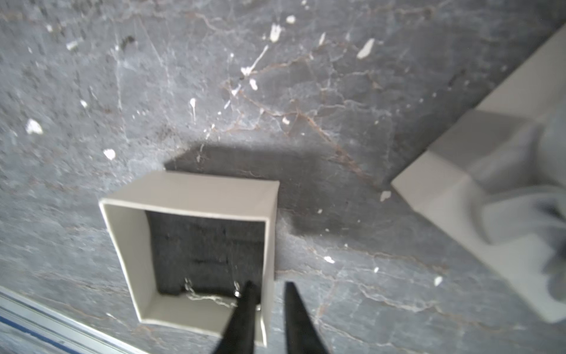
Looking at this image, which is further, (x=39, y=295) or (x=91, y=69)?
(x=39, y=295)

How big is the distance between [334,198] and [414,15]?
7.4 centimetres

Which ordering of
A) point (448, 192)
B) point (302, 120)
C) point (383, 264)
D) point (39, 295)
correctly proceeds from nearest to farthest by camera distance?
point (448, 192), point (302, 120), point (383, 264), point (39, 295)

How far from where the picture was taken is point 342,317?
133 millimetres

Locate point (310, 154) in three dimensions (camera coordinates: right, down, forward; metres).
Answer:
(0.018, -0.010, 0.096)

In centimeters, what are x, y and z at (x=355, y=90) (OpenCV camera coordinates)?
(3.5, -3.4, 8.3)

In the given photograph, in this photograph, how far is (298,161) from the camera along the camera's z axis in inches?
3.89

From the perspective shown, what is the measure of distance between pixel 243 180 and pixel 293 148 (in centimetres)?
3.1

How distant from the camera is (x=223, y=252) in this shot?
11.6 cm

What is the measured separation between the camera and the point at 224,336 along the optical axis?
2.69 inches

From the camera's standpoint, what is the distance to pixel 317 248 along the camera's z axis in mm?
116

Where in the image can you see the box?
(190, 190)

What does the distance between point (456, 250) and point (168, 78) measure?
16.4 cm

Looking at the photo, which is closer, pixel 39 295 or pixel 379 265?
pixel 379 265

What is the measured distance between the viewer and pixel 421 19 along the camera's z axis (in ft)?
0.233

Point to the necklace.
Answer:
[208, 296]

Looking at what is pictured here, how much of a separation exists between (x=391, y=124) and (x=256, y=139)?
61 millimetres

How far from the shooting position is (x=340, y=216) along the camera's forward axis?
106 millimetres

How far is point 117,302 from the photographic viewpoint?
17.6 centimetres
